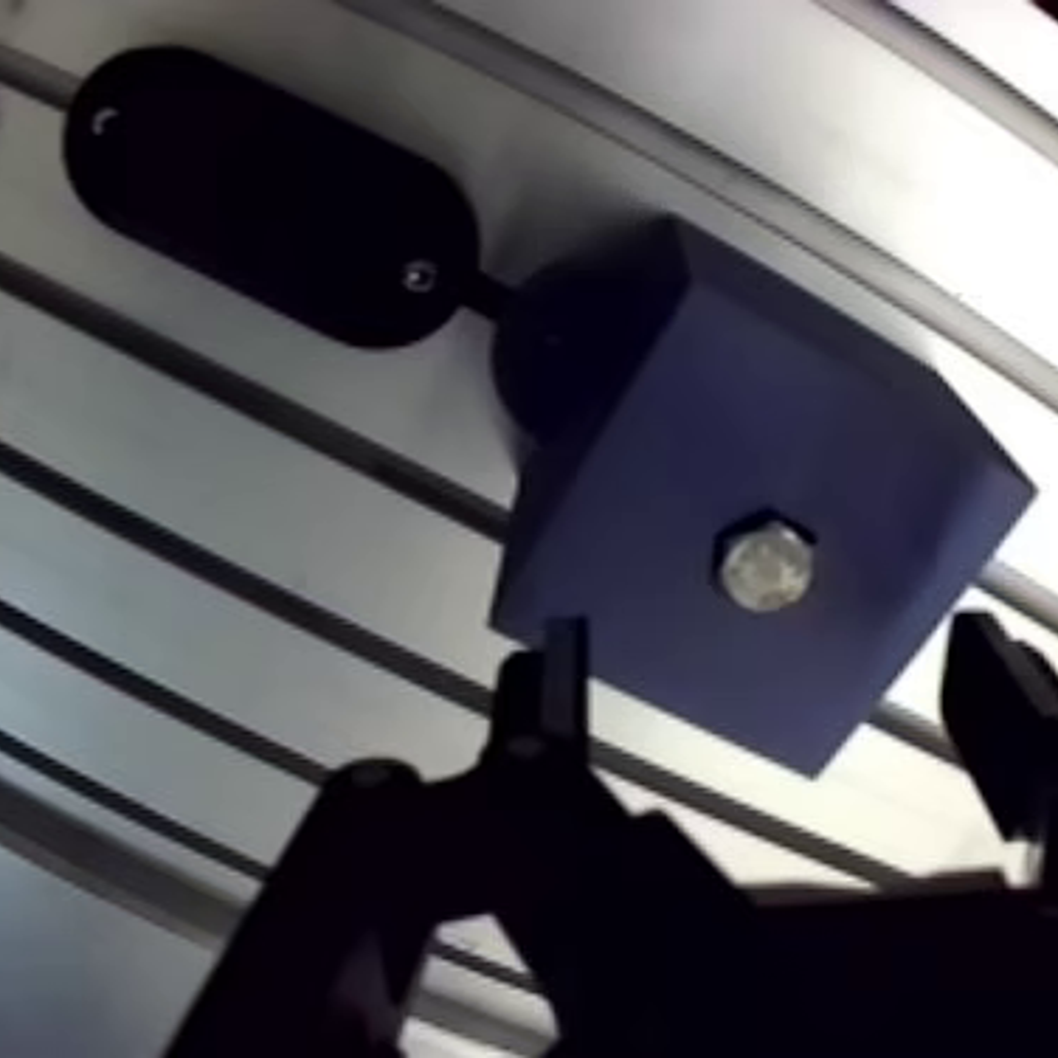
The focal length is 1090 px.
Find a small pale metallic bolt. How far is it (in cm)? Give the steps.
Pixel: (763, 550)
Edge pixels: (718, 565), (811, 565)
Apparent size = 811 − 718 = 93 px
Actual size ≈ 1.7 cm
Distance = focal length × actual size ÷ apparent size = 1090 × 1.7 ÷ 93 = 19.9 cm
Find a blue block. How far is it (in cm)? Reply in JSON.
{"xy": [716, 406], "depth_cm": 17.9}
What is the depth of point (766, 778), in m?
0.301
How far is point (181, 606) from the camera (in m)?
0.283
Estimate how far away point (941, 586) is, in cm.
19.2
